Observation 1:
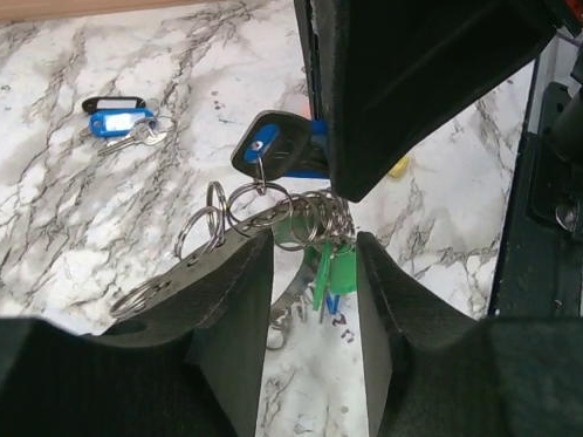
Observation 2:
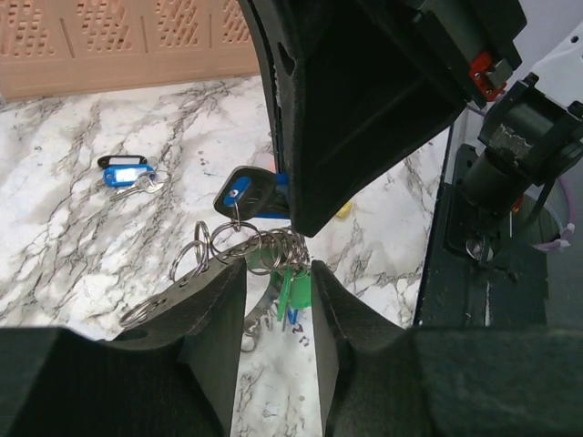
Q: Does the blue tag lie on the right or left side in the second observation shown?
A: left
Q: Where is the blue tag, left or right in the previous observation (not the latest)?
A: left
